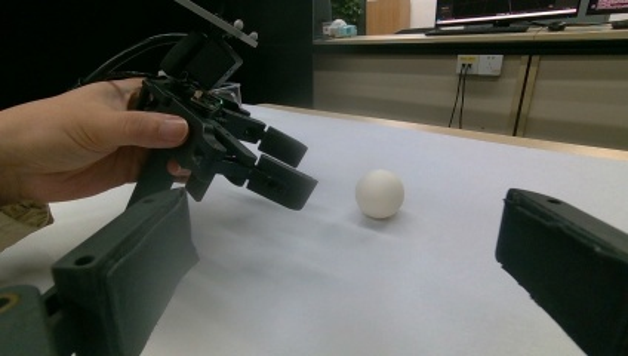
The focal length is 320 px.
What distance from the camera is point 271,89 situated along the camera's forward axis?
124.1cm

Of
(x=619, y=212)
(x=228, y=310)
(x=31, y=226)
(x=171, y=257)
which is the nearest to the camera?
(x=171, y=257)

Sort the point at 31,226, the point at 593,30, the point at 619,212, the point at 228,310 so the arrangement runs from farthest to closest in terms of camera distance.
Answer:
1. the point at 593,30
2. the point at 619,212
3. the point at 31,226
4. the point at 228,310

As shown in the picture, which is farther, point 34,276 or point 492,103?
point 492,103

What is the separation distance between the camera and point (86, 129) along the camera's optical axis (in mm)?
185

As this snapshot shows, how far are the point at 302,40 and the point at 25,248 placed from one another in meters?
1.189

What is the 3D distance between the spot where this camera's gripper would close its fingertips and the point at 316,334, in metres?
0.098

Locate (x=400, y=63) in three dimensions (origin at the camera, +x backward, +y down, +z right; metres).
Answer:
(-1.549, -0.558, 0.426)

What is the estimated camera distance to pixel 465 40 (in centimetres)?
132.1

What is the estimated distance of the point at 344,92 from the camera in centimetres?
183.1

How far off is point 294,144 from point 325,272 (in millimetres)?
122

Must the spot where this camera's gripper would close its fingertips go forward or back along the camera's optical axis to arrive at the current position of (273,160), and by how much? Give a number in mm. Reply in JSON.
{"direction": "forward", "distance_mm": 82}

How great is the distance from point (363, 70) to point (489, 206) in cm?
155.0

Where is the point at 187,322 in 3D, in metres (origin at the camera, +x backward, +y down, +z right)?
(-0.187, 0.084, -0.073)

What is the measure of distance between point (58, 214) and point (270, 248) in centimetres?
22.9

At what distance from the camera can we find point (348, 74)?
177.1 centimetres

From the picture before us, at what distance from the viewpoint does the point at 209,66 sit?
0.206 m

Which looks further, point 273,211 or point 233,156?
point 273,211

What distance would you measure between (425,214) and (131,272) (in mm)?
246

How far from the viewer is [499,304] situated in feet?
0.597

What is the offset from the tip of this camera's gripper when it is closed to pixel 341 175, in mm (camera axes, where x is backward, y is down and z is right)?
(-237, -11, 22)

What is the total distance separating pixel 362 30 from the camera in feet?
8.499

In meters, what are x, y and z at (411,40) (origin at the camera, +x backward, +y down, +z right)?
(-1.442, -0.621, 0.443)

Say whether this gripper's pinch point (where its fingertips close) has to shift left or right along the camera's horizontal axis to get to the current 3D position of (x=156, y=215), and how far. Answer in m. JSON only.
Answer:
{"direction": "left", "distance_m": 0.046}

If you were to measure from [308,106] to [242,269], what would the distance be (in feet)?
3.998

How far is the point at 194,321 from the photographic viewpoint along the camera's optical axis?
0.613 ft

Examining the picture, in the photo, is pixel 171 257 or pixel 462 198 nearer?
pixel 171 257
